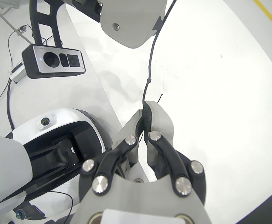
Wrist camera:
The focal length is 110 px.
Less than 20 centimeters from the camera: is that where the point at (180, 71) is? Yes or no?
No.

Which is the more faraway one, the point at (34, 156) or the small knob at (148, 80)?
The point at (34, 156).

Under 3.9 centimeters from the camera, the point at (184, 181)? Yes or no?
No.

